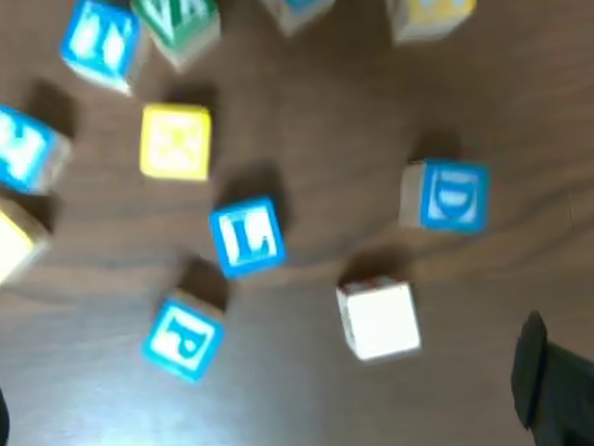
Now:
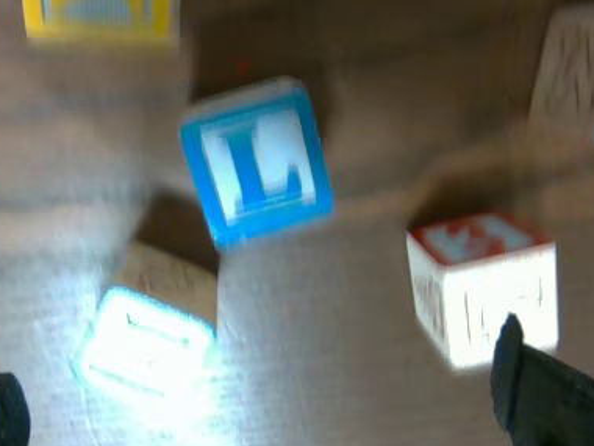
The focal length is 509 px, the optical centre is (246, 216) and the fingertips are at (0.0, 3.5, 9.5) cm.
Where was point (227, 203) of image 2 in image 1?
[231, 255]
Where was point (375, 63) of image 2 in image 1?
[314, 191]
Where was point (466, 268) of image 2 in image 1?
[358, 294]
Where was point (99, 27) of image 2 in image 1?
[172, 171]
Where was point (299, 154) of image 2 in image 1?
[268, 231]
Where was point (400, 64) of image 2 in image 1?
[328, 192]
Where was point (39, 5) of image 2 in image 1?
[149, 160]
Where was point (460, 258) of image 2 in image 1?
[356, 290]
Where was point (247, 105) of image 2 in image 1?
[243, 207]
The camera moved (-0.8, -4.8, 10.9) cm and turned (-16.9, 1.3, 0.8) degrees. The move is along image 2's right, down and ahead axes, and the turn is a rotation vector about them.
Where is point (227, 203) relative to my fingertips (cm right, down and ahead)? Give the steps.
Match in image 1: (231, 255)
Lens distortion: small
Without the rotation = (231, 255) rotated by (16.9, -1.3, -0.8) degrees = (218, 103)
Shift in y = 103 - 203 = -100 px
Pixels from centre = 103 - 216 = -113 px
Depth = (focal length × move down - pixels from centre × move ahead) / shift = (509 × (-4.8) - (-113) × 10.9) / (-100) = (-2443.2 - (-1231.7)) / (-100) = -1211.5 / (-100) = 12.1 cm
Right of the camera = (x - centre x) × depth / focal length = (227 - 246) × 12.1 / 509 = -0.5 cm
Down from the camera = (y - centre y) × depth / focal length = (203 - 216) × 12.1 / 509 = -0.3 cm
From the fingertips = (right, down, depth) - fingertips = (-0.5, -0.3, 12.1) - (0.0, 3.5, 9.5) = (-0.5, -3.8, 2.6) cm
Would closing now pinch that exact spot? no
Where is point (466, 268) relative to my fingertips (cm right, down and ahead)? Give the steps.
Match in image 1: (358, 294)
Lens distortion: small
Without the rotation = (358, 294) rotated by (16.9, -1.3, -0.8) degrees = (346, 141)
Shift in y = 141 - 268 = -127 px
Pixels from centre = 141 - 216 = -75 px
Depth = (focal length × move down - pixels from centre × move ahead) / shift = (509 × (-4.8) - (-75) × 10.9) / (-127) = (-2443.2 - (-817.5)) / (-127) = -1625.7 / (-127) = 12.8 cm
Right of the camera = (x - centre x) × depth / focal length = (466 - 246) × 12.8 / 509 = 5.5 cm
Down from the camera = (y - centre y) × depth / focal length = (268 - 216) × 12.8 / 509 = 1.3 cm
From the fingertips = (right, down, depth) - fingertips = (5.5, 1.3, 12.8) - (0.0, 3.5, 9.5) = (5.5, -2.2, 3.3) cm
Would closing now pinch that exact spot? no
